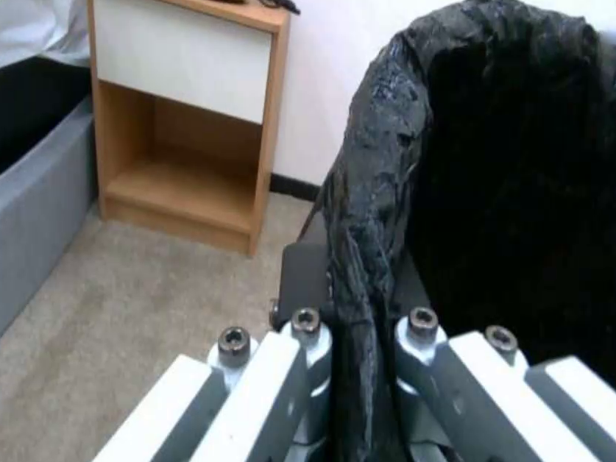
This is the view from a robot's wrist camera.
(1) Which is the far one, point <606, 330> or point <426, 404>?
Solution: That would be point <606, 330>.
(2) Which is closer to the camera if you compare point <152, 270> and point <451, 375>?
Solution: Pretty sure it's point <451, 375>.
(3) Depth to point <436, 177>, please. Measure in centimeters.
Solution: Looks like 18.7 cm.
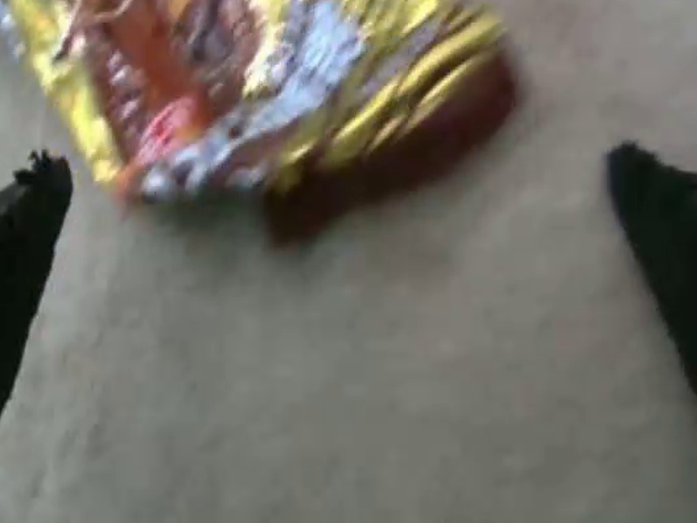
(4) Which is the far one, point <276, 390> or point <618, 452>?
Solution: That would be point <276, 390>.
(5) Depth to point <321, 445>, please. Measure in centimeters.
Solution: Looks like 12.9 cm.
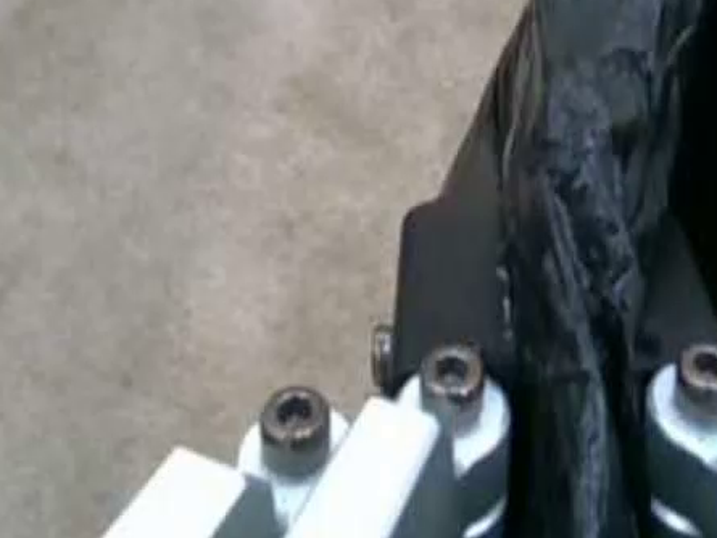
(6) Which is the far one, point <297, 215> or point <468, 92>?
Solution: That would be point <468, 92>.
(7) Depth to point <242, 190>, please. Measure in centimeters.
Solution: Looks like 60.3 cm.
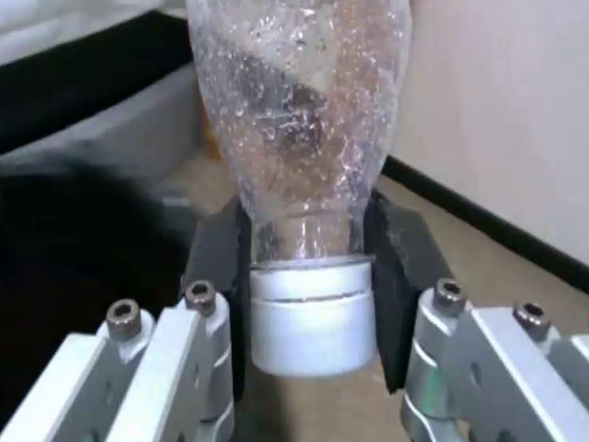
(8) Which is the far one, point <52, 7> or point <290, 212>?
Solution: That would be point <52, 7>.
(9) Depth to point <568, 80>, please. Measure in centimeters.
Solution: Looks like 80.8 cm.
